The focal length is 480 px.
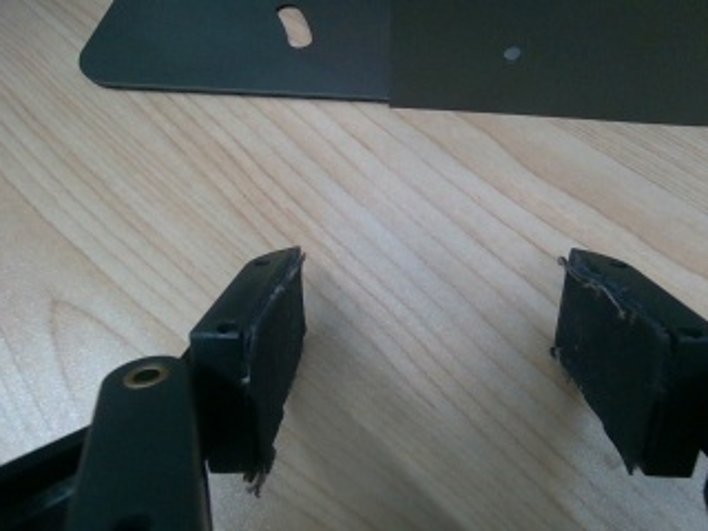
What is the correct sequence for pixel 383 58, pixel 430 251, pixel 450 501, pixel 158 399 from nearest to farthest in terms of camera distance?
pixel 158 399 → pixel 450 501 → pixel 430 251 → pixel 383 58

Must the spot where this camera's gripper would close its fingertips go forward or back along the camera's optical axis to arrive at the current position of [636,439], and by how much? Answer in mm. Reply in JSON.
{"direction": "back", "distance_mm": 48}

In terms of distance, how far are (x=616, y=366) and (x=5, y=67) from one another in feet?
0.640

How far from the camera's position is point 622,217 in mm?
120

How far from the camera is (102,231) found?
0.127 meters

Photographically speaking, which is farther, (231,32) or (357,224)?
(231,32)

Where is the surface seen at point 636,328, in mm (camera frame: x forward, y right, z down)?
(65, 39, 9)

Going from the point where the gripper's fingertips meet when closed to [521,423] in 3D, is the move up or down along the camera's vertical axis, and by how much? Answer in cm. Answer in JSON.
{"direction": "down", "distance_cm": 2.6}

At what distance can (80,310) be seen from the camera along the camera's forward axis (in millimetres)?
116

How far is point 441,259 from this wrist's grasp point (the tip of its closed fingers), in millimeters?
11

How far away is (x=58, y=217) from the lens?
0.130 meters

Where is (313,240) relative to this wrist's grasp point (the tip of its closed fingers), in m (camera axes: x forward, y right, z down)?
(0.010, -0.026, -0.013)

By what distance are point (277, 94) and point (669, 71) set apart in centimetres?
11.0

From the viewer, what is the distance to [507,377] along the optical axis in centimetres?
10.2

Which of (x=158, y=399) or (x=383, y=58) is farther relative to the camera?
(x=383, y=58)

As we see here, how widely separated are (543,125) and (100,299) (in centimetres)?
12.7

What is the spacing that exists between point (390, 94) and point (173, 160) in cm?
6.4

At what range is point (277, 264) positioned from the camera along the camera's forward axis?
8.5 cm

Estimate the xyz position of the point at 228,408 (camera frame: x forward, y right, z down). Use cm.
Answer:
(6.6, -1.7, 1.9)

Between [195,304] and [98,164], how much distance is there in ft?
0.184

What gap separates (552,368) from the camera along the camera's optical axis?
0.102 m

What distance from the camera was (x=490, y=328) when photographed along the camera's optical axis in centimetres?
10.7

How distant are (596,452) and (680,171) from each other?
8.3cm

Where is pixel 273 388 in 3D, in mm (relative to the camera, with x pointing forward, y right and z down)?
(75, -12, 19)

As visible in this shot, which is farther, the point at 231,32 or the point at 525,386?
the point at 231,32

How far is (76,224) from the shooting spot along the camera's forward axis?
0.129 meters

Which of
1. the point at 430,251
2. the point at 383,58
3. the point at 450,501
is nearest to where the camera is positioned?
the point at 450,501
